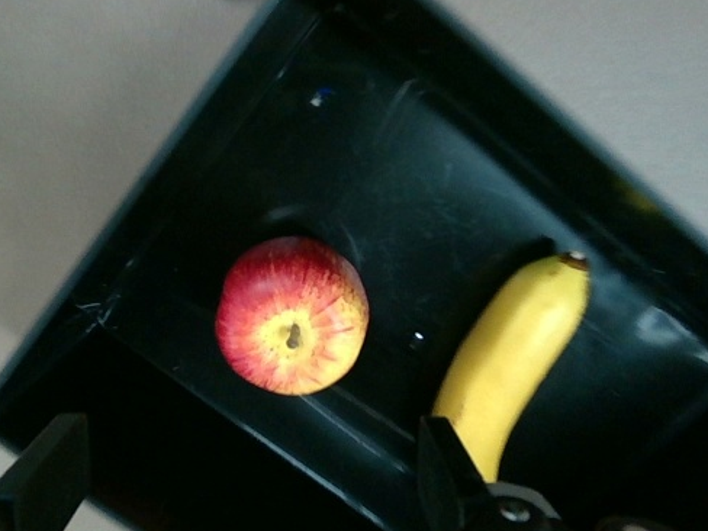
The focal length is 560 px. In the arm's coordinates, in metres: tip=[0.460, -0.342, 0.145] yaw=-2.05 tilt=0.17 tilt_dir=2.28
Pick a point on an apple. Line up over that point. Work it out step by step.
Apple: pixel (292, 317)
Going straight down, the gripper lands at: (277, 326)
Gap right in the image ≈ 0.007 m
Gap up in the image ≈ 0.005 m
Image right, in the arm's axes = (cos(yaw), sin(yaw)) = (cos(-2.05), sin(-2.05)) = (-0.461, -0.887)
Image up, in the arm's axes = (-sin(yaw), cos(yaw)) = (0.887, -0.461)
Move = gap right × image right + gap up × image up = 0.007 × (-0.461, -0.887) + 0.005 × (0.887, -0.461) = (0.001, -0.009) m
New position = tip + move = (0.460, -0.342) + (0.001, -0.009) = (0.461, -0.351) m
Length of the move = √(0.001² + (-0.009)²) = 0.009 m
Already lined up (within 0.02 m)? 0.009 < 0.02, so yes
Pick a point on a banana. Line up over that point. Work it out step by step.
Banana: pixel (515, 347)
Going straight down, the gripper lands at: (277, 326)
Gap right in the image ≈ 0.114 m
Gap up in the image ≈ -0.023 m
Image right, in the arm's axes = (cos(yaw), sin(yaw)) = (cos(-2.05), sin(-2.05)) = (-0.461, -0.887)
Image up, in the arm's axes = (-sin(yaw), cos(yaw)) = (0.887, -0.461)
Move = gap right × image right + gap up × image up = 0.114 × (-0.461, -0.887) + (-0.023) × (0.887, -0.461) = (-0.073, -0.091) m
New position = tip + move = (0.460, -0.342) + (-0.073, -0.091) = (0.387, -0.433) m
Length of the move = √((-0.073)² + (-0.091)²) = 0.117 m
Already lined up (within 0.02 m)? 0.117 ≥ 0.02, so no
